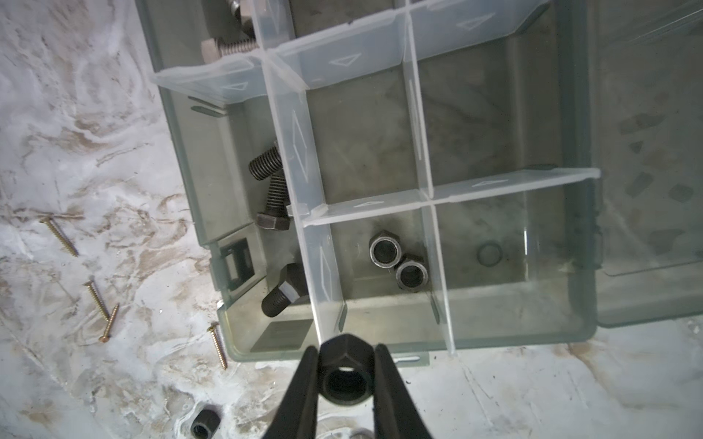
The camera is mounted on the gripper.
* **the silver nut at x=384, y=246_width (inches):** 0.8
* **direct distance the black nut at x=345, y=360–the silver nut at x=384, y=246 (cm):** 9.2
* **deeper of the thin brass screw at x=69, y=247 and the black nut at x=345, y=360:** thin brass screw
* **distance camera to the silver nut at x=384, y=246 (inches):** 6.6
